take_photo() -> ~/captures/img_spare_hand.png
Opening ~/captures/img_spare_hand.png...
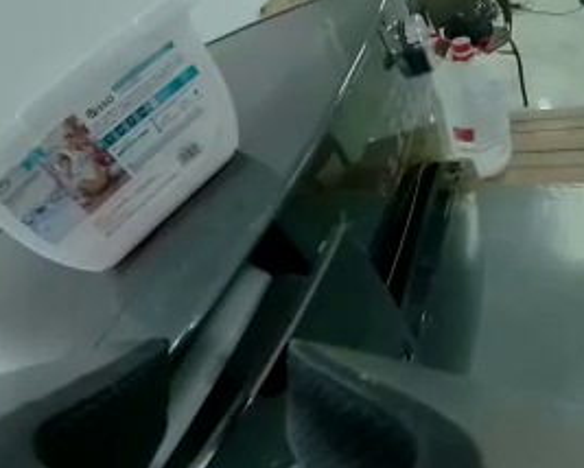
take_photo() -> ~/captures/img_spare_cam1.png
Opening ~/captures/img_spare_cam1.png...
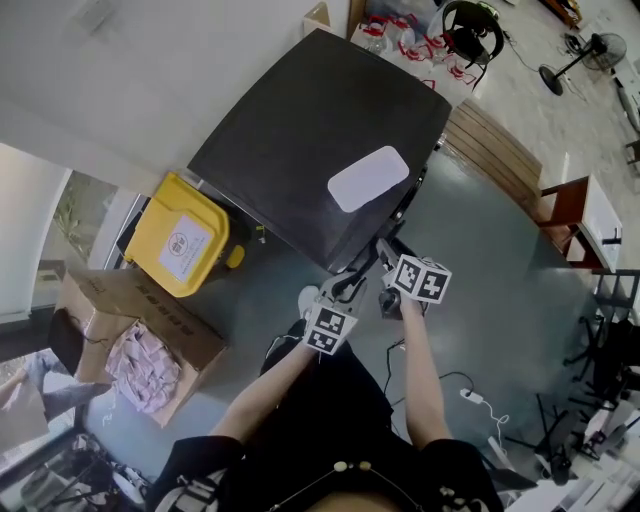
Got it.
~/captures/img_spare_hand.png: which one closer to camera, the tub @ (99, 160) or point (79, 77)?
Pretty sure it's point (79, 77).
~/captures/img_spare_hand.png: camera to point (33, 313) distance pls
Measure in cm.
Close to 18.5 cm.
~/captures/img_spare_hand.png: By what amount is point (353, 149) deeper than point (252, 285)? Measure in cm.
I'd say 5.6 cm.
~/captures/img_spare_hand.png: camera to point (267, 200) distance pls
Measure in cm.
15.9 cm or so.
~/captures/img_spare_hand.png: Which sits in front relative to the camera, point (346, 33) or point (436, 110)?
Point (346, 33) is the nearer one.
